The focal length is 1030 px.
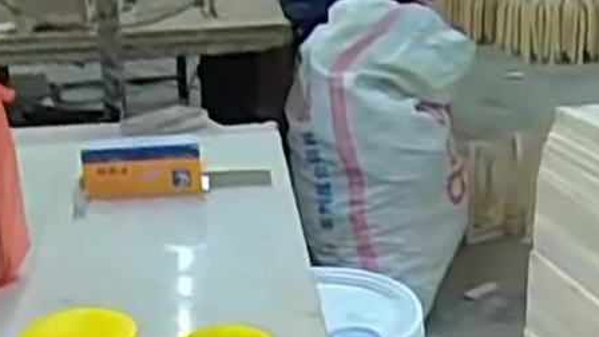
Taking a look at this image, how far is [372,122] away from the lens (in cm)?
211.5

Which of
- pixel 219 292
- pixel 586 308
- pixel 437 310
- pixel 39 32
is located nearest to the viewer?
pixel 586 308

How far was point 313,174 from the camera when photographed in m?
2.107

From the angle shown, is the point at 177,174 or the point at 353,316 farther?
the point at 353,316

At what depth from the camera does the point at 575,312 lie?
2.131 ft

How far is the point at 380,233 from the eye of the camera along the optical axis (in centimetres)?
213.3

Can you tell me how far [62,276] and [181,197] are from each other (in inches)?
6.27

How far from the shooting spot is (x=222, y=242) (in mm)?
1033

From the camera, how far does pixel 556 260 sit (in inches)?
26.66

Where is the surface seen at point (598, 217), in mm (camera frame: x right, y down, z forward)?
(181, 30, 627)

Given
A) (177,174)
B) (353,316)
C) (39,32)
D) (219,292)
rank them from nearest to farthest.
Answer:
(219,292), (177,174), (353,316), (39,32)

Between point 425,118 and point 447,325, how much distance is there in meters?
0.437

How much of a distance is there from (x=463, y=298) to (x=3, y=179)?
1549 mm

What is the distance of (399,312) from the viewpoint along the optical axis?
1.464 metres

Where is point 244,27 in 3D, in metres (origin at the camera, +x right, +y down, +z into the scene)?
(-0.109, -0.277, 2.031)

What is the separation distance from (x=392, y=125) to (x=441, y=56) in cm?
17.7

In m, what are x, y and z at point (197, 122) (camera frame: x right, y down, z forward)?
(-0.140, -0.063, 1.407)

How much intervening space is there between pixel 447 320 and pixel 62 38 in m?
0.978

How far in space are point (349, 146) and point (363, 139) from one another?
0.031m

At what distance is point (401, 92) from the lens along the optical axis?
2.126 m

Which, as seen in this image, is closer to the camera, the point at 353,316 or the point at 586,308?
the point at 586,308

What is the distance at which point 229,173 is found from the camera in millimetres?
1120

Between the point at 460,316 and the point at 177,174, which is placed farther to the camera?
the point at 460,316
